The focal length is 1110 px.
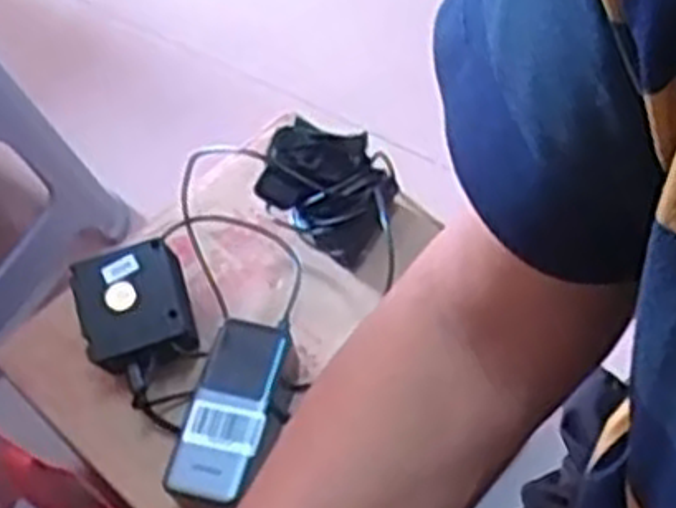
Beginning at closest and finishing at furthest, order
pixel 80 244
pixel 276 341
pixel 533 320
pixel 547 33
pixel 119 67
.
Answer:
pixel 547 33 → pixel 533 320 → pixel 276 341 → pixel 80 244 → pixel 119 67

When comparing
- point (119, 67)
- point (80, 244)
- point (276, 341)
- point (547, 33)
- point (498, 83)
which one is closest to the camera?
point (547, 33)

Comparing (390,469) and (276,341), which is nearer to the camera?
(390,469)

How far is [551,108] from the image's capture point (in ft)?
1.102

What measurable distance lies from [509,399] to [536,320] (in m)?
0.033

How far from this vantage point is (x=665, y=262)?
30.5cm

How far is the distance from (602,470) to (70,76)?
0.957m

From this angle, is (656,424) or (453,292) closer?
(656,424)

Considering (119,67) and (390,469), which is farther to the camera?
(119,67)

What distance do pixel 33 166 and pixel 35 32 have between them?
1.067ft

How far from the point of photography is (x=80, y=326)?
80.3 centimetres

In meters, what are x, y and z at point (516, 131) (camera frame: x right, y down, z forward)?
(0.057, -0.039, 0.354)

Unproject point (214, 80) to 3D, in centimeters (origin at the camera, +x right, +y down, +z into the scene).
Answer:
(-15.1, -21.3, 140.5)

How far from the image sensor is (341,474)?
417 millimetres

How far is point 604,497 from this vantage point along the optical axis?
0.516 m

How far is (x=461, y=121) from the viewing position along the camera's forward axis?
38.4cm

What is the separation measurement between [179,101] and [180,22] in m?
0.096

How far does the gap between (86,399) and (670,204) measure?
2.023ft

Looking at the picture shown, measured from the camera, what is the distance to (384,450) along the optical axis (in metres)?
0.419

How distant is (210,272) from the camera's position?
34.73 inches

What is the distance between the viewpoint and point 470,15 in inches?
15.21

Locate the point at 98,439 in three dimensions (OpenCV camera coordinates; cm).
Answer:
(-17.3, 13.4, 81.4)

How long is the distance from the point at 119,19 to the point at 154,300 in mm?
660
